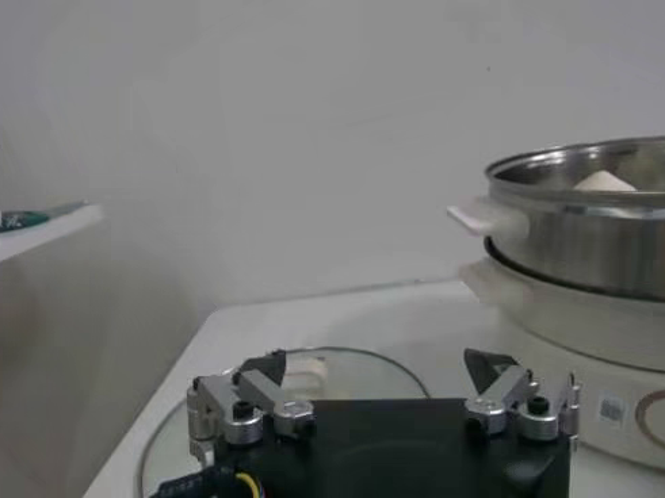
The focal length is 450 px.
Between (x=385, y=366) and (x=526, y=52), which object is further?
(x=526, y=52)

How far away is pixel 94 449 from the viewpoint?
0.871 meters

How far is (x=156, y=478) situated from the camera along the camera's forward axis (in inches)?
15.96

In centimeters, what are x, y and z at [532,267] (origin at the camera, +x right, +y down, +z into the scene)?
(16.0, 1.5, 34.7)

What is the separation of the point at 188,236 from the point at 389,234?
32.9 centimetres

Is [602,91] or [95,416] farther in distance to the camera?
[95,416]

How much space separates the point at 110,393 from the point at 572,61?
3.135ft

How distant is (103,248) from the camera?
75.4cm

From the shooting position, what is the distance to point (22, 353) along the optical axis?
81.6 cm

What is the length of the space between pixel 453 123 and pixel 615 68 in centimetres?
25.0

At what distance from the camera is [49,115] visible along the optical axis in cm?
69.5

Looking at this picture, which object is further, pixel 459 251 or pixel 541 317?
pixel 459 251

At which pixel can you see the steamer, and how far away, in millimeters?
(648, 230), 268 millimeters

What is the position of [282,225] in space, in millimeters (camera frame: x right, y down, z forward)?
(-80, -38, 730)

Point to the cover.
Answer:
[363,367]

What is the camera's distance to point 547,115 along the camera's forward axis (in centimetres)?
66.0

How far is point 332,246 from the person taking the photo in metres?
0.737

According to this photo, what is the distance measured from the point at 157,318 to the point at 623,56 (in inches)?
33.47

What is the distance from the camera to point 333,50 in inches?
25.54
